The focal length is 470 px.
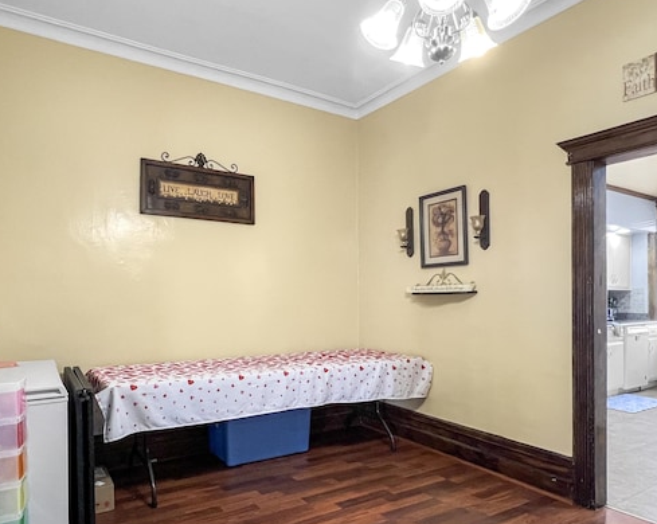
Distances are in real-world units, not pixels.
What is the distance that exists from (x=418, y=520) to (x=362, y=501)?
35 centimetres

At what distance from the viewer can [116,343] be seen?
316 cm

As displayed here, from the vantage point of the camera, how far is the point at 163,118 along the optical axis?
3.46 metres

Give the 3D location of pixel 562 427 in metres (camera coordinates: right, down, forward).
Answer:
(1.37, 0.98, 2.82)

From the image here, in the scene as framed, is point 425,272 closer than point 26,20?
No

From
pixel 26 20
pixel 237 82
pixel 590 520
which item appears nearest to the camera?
pixel 590 520

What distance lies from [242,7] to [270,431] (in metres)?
2.80

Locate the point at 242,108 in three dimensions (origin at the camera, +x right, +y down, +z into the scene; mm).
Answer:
(-699, -1235, 3844)

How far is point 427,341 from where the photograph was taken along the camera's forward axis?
374cm

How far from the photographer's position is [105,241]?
10.4 feet

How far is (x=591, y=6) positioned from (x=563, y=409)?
230 cm

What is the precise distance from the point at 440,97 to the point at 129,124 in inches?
90.3

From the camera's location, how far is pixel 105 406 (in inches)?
96.6

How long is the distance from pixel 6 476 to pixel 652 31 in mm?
3485

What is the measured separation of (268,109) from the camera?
3990 millimetres

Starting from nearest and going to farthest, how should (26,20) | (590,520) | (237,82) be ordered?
1. (590,520)
2. (26,20)
3. (237,82)

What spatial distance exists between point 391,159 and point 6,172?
286 centimetres

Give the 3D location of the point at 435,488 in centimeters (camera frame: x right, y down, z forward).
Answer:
(65, 138, 286)

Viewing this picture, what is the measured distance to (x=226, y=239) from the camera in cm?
371

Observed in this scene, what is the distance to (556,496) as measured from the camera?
2751 millimetres

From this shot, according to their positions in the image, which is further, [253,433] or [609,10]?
[253,433]

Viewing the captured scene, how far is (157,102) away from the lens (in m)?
3.44
